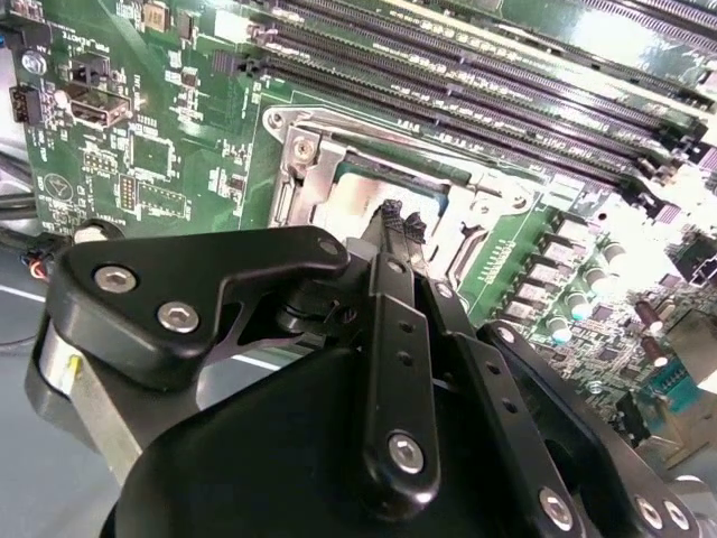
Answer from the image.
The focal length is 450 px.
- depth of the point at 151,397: 7.0 cm.
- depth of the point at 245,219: 18.4 cm.
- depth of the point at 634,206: 14.8 cm.
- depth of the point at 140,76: 15.6 cm.
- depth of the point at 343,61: 14.3 cm.
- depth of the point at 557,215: 16.7 cm.
